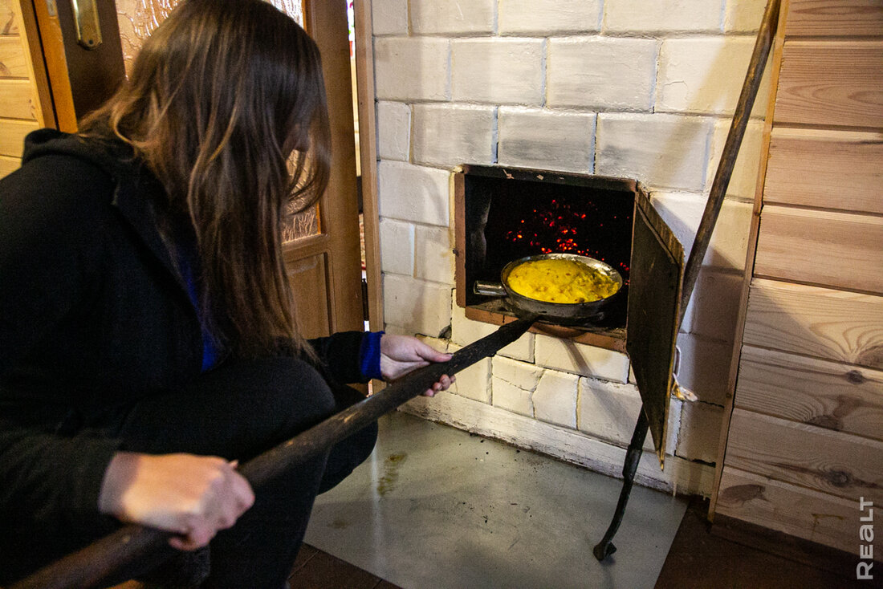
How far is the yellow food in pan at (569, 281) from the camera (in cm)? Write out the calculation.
Endpoints: (506, 278), (618, 283)
True size ≈ 31.3 cm
Apparent size = √((618 − 506)² + (283 − 278)²) = 112 px
Focal length ≈ 630 px
Distance = focal length × true size ÷ apparent size = 630 × 31.3 ÷ 112 = 176.1 cm
